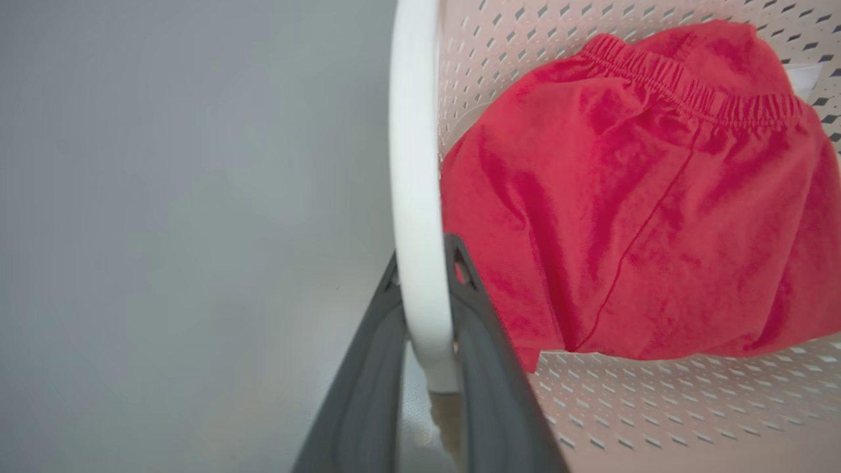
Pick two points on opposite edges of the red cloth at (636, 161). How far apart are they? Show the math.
True span ≈ 16.5 cm
Edges: (622, 41), (660, 358)
Apparent span = √((660 − 622)² + (358 − 41)²) = 319 px
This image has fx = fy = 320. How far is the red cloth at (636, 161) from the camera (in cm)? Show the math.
Distance = focal length × true span ÷ apparent span = 320 × 16.5 ÷ 319 = 16.6 cm
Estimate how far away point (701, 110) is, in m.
0.154
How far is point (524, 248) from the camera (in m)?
0.164
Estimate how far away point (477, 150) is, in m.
0.171
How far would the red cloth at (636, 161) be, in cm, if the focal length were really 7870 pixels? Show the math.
Distance = focal length × true span ÷ apparent span = 7870 × 16.5 ÷ 319 = 407.1 cm
